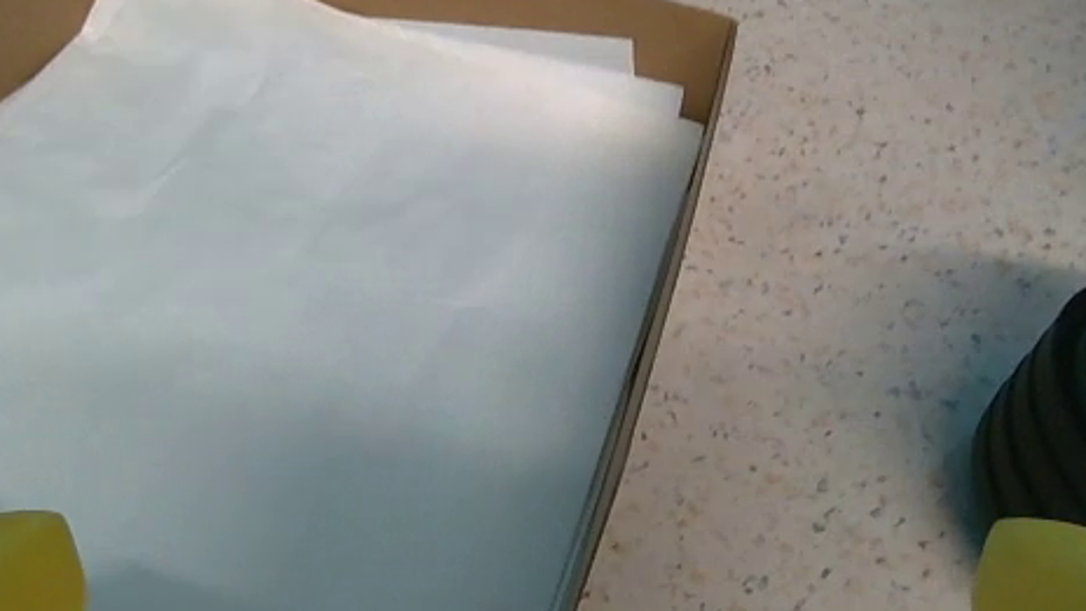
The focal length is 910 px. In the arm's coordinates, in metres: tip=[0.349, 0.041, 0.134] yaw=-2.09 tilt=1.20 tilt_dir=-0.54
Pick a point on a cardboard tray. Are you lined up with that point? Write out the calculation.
Cardboard tray: pixel (686, 57)
Going straight down, the gripper lands: below the image
Offset right in the image ≈ 0.051 m
Offset up in the image ≈ 0.187 m
Image right, in the arm's axes = (cos(yaw), sin(yaw)) = (cos(-2.09), sin(-2.09)) = (-0.496, -0.868)
Image up, in the arm's axes = (-sin(yaw), cos(yaw)) = (0.868, -0.496)
Move = offset right × image right + offset up × image up = 0.051 × (-0.496, -0.868) + 0.187 × (0.868, -0.496) = (0.137, -0.137) m
Target = tip + move = (0.349, 0.041) + (0.137, -0.137) = (0.486, -0.096) m
Length of the move = √(0.137² + (-0.137)²) = 0.194 m
Lined up (within 0.02 m)? 0.194 ≥ 0.02, so no
